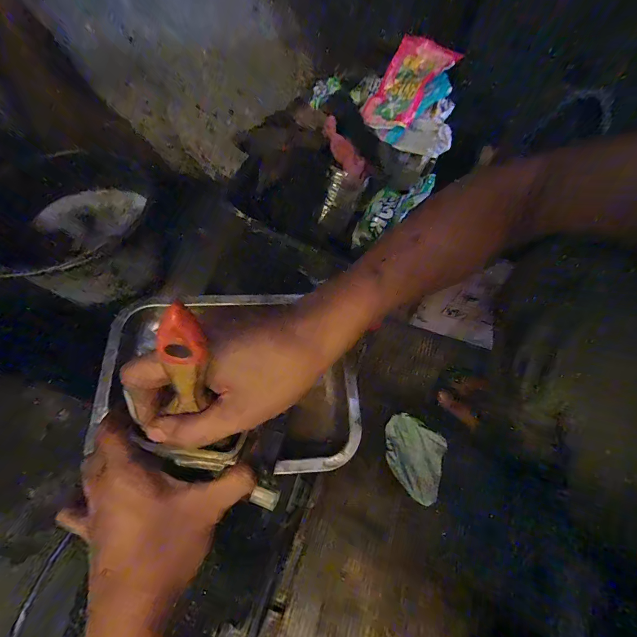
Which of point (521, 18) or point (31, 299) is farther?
point (31, 299)

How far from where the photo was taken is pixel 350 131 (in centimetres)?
49.1

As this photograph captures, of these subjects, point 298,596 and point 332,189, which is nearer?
point 332,189

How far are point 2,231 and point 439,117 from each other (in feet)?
2.025

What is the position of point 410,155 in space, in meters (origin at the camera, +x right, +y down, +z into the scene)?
(0.140, -0.247, 0.493)

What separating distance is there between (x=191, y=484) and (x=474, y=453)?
1.532ft

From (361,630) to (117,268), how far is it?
0.630 meters

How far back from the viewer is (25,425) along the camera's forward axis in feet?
1.390

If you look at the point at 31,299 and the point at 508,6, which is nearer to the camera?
the point at 508,6

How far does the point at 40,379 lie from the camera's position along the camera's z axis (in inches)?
17.69

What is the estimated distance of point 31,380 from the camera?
443 millimetres

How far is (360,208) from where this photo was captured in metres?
0.432

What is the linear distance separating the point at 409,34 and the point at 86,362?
66.2 cm

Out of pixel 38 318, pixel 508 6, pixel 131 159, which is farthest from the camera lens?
pixel 38 318

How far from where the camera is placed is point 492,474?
514 millimetres

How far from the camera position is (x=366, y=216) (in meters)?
0.437

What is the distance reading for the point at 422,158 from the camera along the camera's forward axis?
1.617ft

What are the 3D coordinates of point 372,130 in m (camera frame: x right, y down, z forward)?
(0.079, -0.277, 0.477)

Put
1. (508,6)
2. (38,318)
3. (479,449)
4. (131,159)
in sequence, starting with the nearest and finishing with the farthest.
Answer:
(508,6), (131,159), (38,318), (479,449)

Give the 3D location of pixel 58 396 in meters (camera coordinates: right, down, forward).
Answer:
(-0.368, 0.110, 0.458)

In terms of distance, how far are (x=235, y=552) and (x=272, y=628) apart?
0.101 m

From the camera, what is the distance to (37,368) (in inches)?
17.70

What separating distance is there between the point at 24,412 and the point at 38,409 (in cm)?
1.4
